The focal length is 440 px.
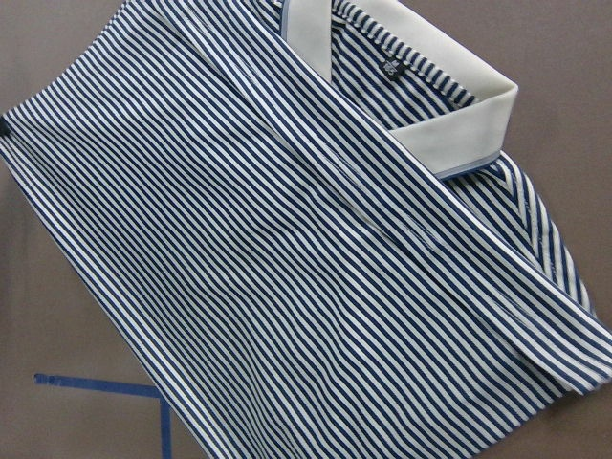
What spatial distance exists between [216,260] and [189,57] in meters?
0.161

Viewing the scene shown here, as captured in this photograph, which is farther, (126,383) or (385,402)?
(126,383)

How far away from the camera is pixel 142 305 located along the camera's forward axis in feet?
1.173

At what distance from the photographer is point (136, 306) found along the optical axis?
1.173 feet

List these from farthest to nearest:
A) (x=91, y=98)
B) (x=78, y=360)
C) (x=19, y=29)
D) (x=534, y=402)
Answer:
1. (x=19, y=29)
2. (x=78, y=360)
3. (x=91, y=98)
4. (x=534, y=402)

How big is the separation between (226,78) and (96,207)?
0.155 m

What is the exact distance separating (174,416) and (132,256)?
0.137m

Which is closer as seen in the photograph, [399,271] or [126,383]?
[399,271]

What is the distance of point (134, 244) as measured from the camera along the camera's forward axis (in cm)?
36.3

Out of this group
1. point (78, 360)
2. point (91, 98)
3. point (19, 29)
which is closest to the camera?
point (91, 98)

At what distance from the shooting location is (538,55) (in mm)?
273

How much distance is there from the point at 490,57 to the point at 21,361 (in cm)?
48.1

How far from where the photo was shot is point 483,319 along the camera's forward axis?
27.3cm

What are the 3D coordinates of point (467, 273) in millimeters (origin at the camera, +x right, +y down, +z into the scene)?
(100, 28, 276)

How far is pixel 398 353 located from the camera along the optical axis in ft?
0.953

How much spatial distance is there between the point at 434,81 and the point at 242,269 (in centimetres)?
18.8

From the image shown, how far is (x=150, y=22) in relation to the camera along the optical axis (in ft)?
1.180

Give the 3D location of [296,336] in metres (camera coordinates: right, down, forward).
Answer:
(-0.007, 0.078, 0.319)

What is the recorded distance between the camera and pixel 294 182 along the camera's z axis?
0.313m

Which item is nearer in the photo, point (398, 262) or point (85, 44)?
point (398, 262)

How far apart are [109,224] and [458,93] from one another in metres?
0.287

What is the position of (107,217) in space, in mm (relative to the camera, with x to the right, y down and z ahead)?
(-167, -9, 369)

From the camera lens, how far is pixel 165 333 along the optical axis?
0.352m
